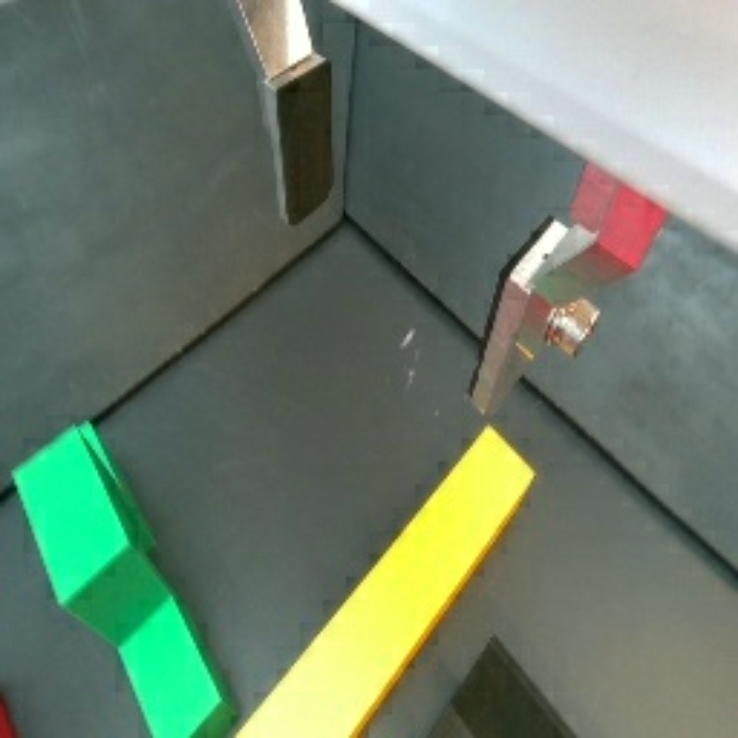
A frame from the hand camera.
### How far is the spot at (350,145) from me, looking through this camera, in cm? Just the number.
41.0

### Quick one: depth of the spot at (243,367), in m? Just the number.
0.364

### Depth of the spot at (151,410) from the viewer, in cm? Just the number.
34.5

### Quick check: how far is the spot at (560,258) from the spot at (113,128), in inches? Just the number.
12.6

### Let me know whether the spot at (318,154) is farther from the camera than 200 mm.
Nope.

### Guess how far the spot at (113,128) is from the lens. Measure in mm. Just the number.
313

